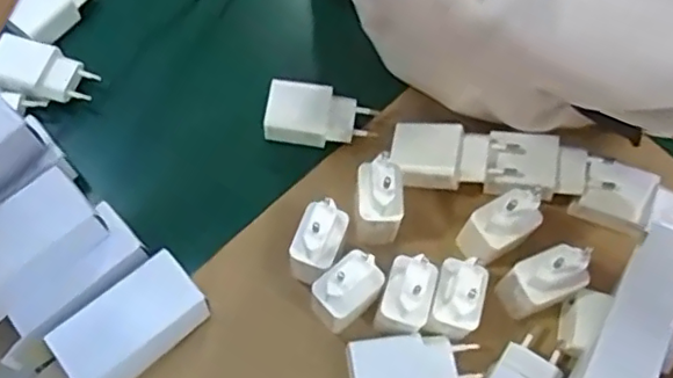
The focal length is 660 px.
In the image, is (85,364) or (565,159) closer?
(85,364)

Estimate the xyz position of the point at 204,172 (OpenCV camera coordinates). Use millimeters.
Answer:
(-120, -15, 592)

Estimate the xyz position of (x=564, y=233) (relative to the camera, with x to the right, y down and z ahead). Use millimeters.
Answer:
(153, 30, 462)

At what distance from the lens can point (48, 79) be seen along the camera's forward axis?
46.4 cm

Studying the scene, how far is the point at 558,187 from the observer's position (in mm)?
439

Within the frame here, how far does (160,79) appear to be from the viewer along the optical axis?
547mm

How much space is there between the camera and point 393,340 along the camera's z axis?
0.395m

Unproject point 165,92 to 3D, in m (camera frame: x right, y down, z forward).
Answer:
(-0.146, -0.083, 0.552)

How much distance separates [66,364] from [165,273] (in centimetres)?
7.7

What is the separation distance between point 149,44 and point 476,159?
281 mm

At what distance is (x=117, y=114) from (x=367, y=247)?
0.786ft

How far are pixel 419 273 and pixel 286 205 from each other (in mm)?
117

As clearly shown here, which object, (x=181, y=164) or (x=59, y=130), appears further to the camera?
(x=181, y=164)

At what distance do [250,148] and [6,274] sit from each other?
279 millimetres

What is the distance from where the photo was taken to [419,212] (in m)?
0.459

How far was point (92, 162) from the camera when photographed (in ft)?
1.711

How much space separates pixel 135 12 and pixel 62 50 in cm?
7.4

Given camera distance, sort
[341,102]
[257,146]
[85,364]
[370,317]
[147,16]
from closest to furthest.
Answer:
[85,364] < [370,317] < [341,102] < [147,16] < [257,146]

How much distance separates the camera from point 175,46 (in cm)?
54.8

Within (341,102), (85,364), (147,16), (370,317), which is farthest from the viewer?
(147,16)

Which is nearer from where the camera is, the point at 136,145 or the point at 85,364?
the point at 85,364

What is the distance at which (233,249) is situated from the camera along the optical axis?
1.433ft

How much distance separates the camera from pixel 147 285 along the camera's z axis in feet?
1.293
